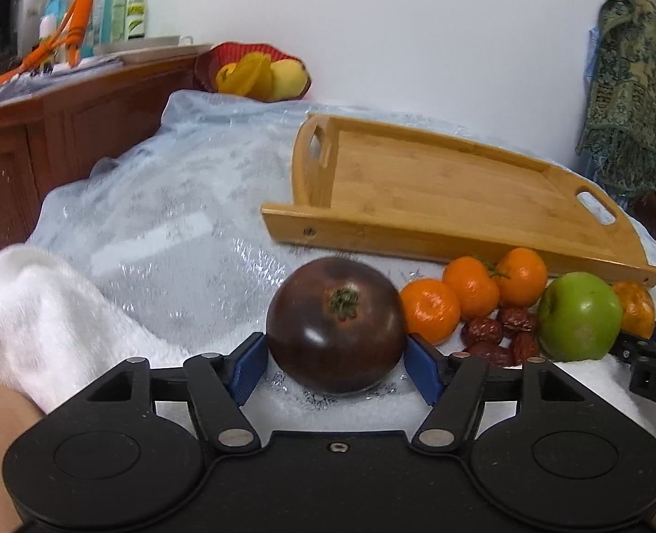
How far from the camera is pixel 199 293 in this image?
188 millimetres

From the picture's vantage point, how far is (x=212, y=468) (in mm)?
53

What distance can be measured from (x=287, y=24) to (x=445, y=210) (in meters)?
0.61

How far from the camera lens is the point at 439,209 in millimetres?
273

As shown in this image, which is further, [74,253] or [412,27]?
[412,27]

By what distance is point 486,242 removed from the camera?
0.21 m

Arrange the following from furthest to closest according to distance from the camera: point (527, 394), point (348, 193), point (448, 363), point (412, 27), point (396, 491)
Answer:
point (412, 27), point (348, 193), point (448, 363), point (527, 394), point (396, 491)

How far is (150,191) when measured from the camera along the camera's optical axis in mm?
278

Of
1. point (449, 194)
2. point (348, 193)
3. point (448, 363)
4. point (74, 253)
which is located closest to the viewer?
point (448, 363)

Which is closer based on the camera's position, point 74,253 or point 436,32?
point 74,253

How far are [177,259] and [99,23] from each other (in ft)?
1.95

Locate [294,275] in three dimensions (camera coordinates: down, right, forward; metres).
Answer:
(0.004, -0.015, 0.149)

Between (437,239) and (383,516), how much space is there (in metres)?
0.19

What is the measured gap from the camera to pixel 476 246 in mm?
213

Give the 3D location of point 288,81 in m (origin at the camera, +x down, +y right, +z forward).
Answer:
(-0.308, -0.068, 0.510)

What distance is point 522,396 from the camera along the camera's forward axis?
72 millimetres

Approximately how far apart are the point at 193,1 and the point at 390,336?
0.83m

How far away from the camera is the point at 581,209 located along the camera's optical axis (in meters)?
0.33

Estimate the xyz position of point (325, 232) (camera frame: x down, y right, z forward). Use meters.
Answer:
(-0.021, -0.001, 0.214)

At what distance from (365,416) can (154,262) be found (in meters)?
0.16

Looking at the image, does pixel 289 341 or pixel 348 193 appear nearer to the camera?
pixel 289 341

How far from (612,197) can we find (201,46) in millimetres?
994

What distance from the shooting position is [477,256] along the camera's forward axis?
21.8 centimetres
